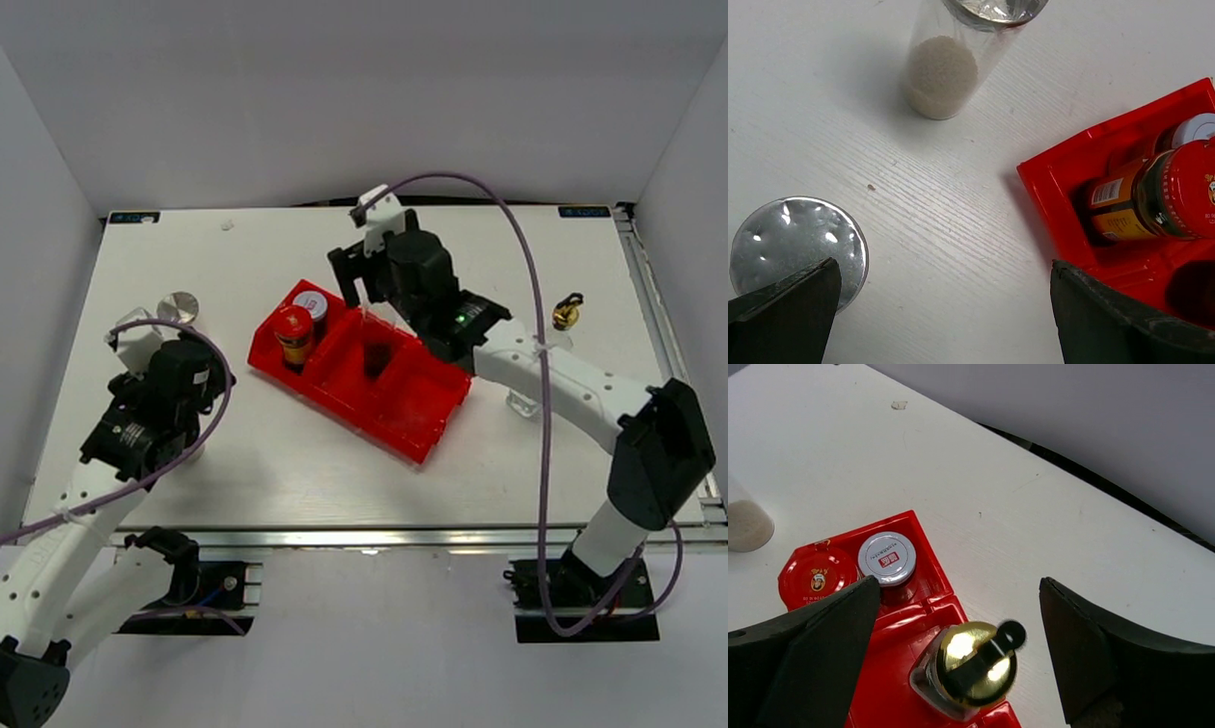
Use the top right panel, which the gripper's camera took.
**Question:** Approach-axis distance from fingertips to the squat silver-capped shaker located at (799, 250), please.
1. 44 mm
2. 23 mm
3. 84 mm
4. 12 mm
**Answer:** 4

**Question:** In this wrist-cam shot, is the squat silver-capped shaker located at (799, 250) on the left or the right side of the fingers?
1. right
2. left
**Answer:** 2

